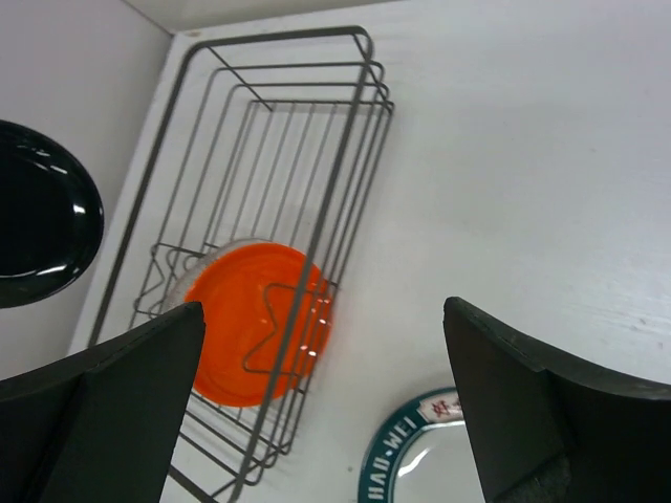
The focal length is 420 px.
Operator: If the black plate at (x=42, y=215) were dragged vertically to the bottom of the photo, would the bottom-right quarter contain it?
Robot: No
Operator: In a left-to-right mirrored copy of this picture, which half holds the black plate at (x=42, y=215): left or right?
Robot: Right
